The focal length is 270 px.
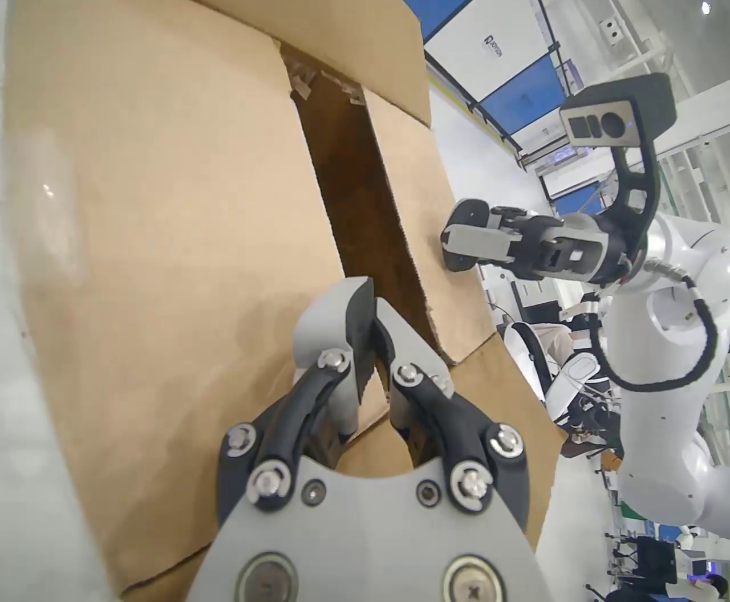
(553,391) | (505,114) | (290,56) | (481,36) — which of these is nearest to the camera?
(290,56)

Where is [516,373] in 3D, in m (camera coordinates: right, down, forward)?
(0.142, 0.071, 0.265)

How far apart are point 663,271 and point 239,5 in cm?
35.1

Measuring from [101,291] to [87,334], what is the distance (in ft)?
0.044

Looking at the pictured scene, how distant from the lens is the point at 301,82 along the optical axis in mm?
192

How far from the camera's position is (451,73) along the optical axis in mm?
2908

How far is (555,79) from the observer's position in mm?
3317

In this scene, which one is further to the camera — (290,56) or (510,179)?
(510,179)

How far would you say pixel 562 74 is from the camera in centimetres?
323.1

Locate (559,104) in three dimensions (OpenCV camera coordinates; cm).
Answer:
(282.7, -298.4, 389.4)

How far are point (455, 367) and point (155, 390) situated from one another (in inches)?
7.18

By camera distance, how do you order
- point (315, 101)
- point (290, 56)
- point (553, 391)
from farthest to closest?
point (553, 391), point (315, 101), point (290, 56)

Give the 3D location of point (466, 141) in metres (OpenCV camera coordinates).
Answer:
(1.108, -1.886, 3.166)

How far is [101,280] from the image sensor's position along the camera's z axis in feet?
0.261

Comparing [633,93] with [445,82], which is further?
[445,82]

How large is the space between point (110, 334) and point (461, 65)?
389.6cm

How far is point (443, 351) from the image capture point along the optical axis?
20.6cm

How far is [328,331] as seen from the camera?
0.331ft

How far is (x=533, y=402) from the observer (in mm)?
261

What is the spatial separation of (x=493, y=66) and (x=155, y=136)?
4.091 metres

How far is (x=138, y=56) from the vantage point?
99mm

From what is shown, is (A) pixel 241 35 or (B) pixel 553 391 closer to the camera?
(A) pixel 241 35
